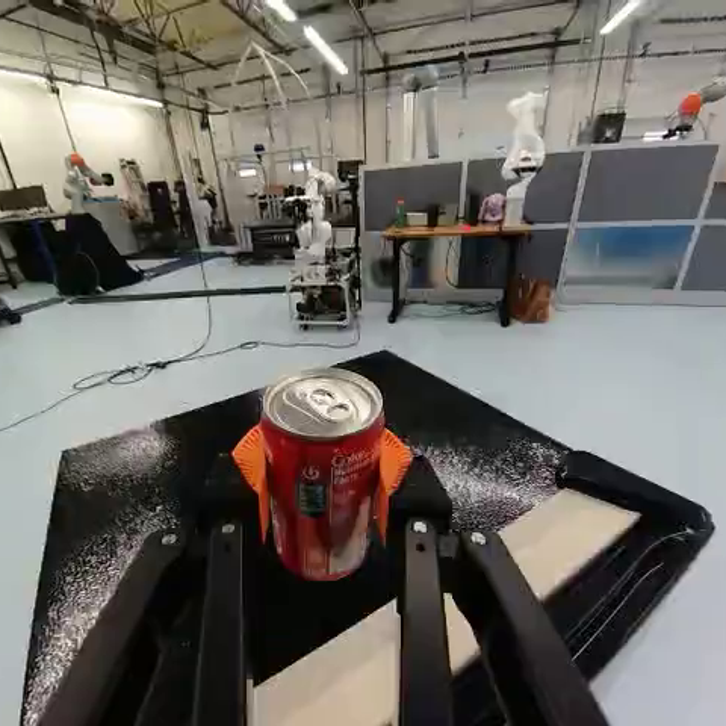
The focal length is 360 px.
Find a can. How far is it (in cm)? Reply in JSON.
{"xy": [321, 424], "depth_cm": 15.4}
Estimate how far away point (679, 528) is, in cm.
27.5
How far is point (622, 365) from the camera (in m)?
2.184
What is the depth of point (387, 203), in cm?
322.7
